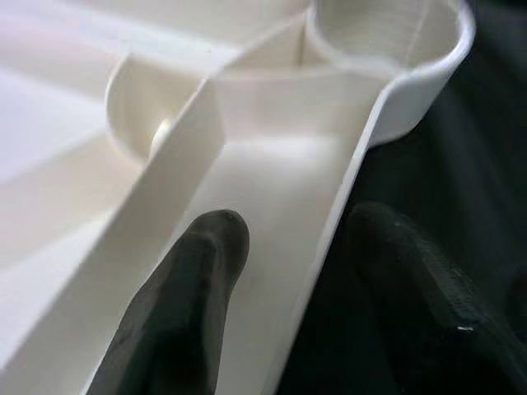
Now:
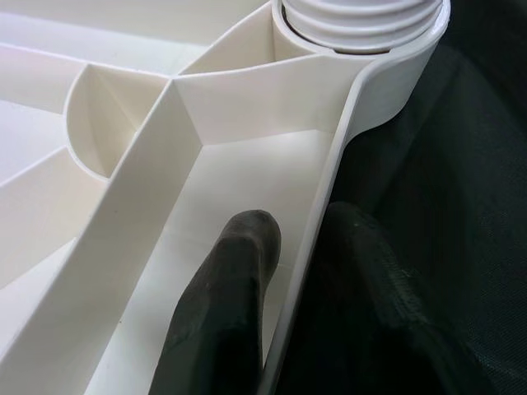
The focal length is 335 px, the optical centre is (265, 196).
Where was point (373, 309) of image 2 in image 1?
on the gripper
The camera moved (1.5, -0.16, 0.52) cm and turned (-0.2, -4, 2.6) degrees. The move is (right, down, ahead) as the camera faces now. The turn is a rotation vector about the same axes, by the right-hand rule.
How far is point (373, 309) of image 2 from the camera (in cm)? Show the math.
Match in image 1: it moves with the camera, so can't triangulate
Estimated depth ≈ 5.9 cm
